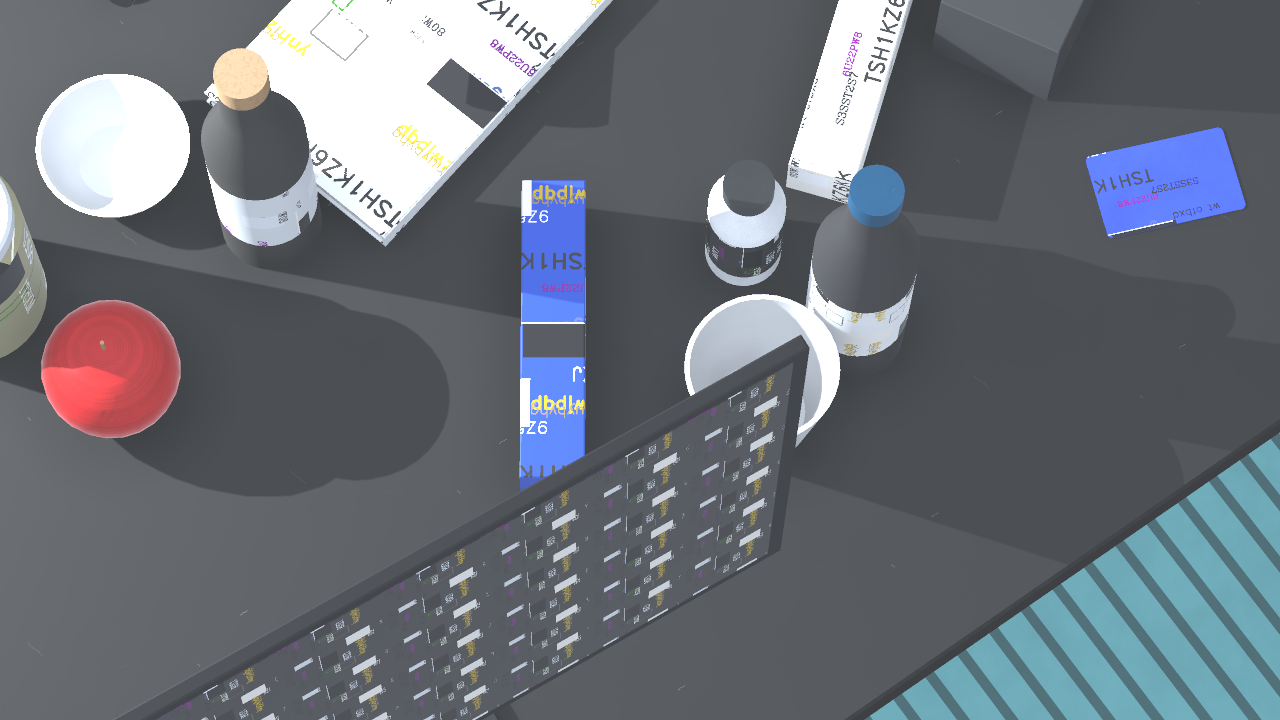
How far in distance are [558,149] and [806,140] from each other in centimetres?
15.3

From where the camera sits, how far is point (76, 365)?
2.41 metres

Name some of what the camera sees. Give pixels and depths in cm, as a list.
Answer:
- bottle (865, 272): 233.6 cm

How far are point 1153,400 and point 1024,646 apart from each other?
88.3 centimetres

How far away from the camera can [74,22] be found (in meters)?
2.56

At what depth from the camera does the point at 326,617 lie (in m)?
1.96

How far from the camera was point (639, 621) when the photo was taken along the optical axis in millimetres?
2301

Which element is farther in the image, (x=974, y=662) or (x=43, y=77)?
(x=974, y=662)

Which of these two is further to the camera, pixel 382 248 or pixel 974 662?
pixel 974 662

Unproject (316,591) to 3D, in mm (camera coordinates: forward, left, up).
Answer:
(2441, 188, -135)

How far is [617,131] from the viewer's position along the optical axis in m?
2.54

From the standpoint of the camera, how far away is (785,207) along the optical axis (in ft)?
8.00

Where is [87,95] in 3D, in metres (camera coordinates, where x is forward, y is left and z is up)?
(2.516, 0.331, 0.159)

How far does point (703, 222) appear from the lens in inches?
99.07

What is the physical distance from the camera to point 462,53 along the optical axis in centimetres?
253.4

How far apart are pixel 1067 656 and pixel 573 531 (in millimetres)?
1337

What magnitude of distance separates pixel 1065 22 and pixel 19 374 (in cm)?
65.2
